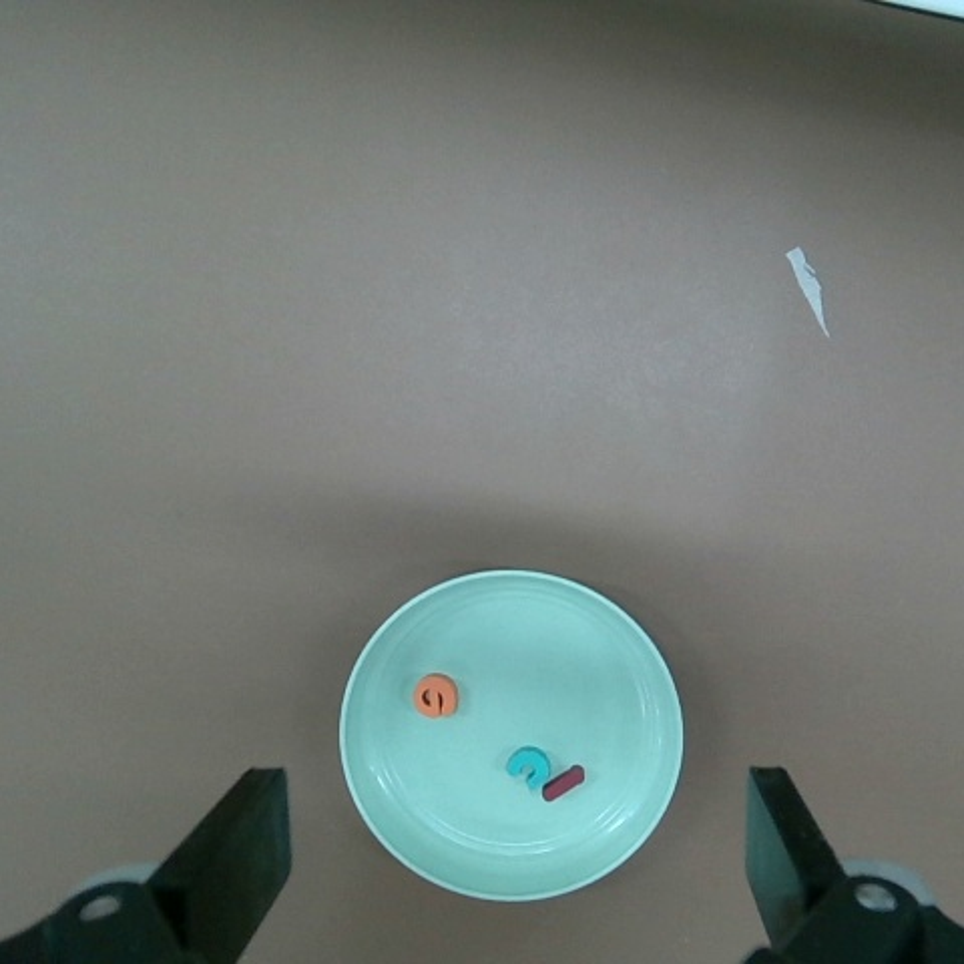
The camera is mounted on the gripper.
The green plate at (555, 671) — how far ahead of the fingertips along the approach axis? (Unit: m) Approx. 0.294 metres
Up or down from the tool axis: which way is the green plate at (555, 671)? Down
